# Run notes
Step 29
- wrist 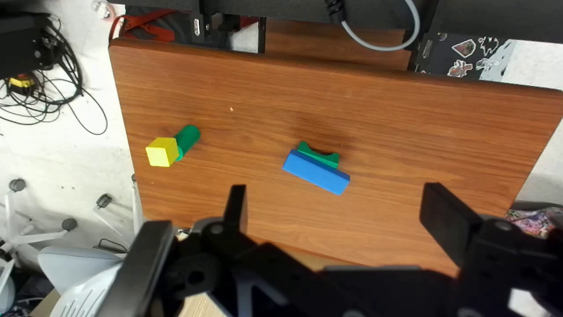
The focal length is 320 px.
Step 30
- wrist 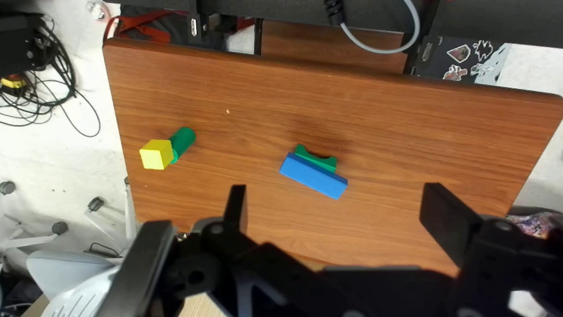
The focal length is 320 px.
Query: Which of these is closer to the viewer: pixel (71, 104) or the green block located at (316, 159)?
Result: green block located at (316, 159)
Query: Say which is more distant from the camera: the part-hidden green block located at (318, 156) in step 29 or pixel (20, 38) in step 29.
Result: pixel (20, 38) in step 29
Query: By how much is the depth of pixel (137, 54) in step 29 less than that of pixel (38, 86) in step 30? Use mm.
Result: 956
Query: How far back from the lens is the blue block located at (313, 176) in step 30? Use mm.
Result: 431
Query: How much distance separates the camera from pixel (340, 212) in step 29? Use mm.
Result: 525
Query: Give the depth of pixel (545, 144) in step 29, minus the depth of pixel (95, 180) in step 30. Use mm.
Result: -1248
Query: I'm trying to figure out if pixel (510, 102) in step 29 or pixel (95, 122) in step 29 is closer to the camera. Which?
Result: pixel (510, 102) in step 29
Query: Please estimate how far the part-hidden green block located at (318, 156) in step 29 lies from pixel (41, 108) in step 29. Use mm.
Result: 1605
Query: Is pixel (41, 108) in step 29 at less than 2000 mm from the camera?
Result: yes
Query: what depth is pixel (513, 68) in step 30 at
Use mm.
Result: 1046
